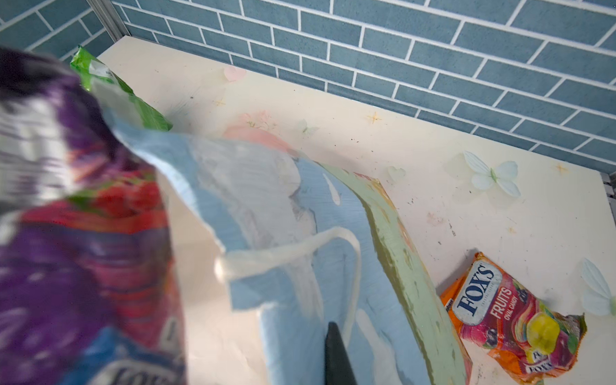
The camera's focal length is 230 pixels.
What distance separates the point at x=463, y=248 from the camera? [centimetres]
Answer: The point at x=463, y=248 sits about 36cm away.
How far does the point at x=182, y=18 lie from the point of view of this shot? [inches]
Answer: Maybe 22in.
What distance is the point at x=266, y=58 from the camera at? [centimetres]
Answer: 55cm or so.
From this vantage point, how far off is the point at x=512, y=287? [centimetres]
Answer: About 29cm from the camera.
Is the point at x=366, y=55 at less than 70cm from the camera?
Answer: yep
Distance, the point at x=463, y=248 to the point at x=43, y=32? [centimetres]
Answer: Estimated: 91cm.
